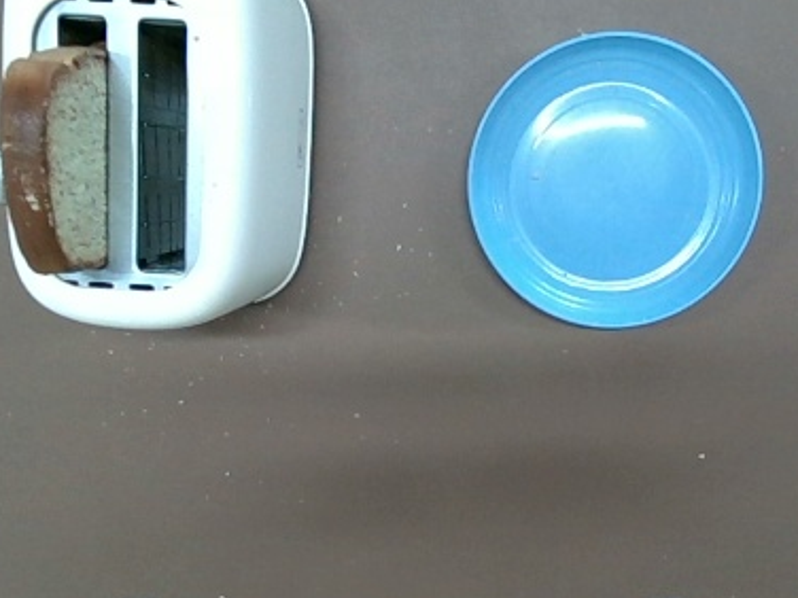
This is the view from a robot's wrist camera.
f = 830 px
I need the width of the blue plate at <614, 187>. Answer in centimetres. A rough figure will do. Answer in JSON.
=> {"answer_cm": 20}
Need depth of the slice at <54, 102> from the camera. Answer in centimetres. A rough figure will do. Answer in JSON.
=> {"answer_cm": 36}
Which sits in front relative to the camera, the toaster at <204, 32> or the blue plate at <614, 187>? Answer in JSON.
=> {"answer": "toaster"}
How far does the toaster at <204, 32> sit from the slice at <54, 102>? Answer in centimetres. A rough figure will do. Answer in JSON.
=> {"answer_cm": 9}
